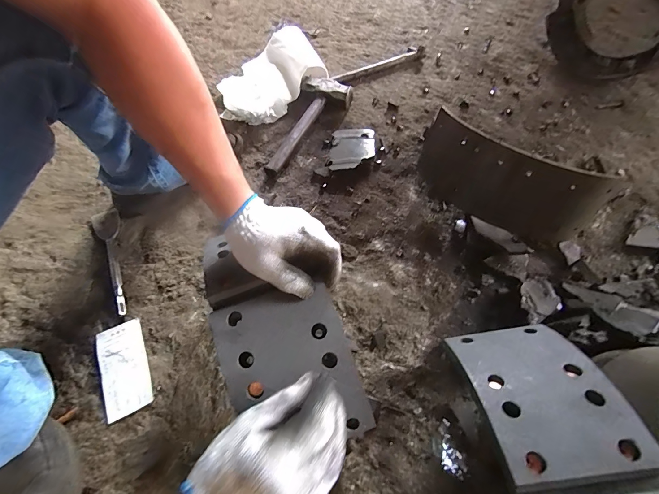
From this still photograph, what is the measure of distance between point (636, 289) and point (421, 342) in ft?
1.25

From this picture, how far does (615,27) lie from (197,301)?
1.44 meters

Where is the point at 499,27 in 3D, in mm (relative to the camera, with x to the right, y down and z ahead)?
(525, -679, 1003)

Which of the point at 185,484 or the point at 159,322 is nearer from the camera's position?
the point at 185,484

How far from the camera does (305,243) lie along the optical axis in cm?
34.4

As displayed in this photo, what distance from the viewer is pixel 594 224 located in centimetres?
63.4

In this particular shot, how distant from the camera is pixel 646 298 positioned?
537 mm

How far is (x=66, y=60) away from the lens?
31.9cm

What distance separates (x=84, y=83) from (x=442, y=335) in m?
0.57

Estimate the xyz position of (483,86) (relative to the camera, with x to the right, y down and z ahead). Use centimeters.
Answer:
(39.6, -41.1, 83.2)

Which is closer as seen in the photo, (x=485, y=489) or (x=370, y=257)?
(x=485, y=489)

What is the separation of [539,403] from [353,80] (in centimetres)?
80.3

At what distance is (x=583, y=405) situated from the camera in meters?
0.32

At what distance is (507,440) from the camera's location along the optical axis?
11.89 inches

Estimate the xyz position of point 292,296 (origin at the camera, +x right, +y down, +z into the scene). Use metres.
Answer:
(-0.041, 0.054, 0.356)

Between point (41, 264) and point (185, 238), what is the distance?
0.26m

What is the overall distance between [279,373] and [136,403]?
0.902ft

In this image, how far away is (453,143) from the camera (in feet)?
1.89

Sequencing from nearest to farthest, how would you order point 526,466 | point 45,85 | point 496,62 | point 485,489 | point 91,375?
point 526,466 → point 45,85 → point 485,489 → point 91,375 → point 496,62

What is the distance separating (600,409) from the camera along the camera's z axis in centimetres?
31.0

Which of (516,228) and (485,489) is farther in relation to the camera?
(516,228)

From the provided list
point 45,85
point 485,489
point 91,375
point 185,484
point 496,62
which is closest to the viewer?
point 185,484

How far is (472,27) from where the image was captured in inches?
39.65
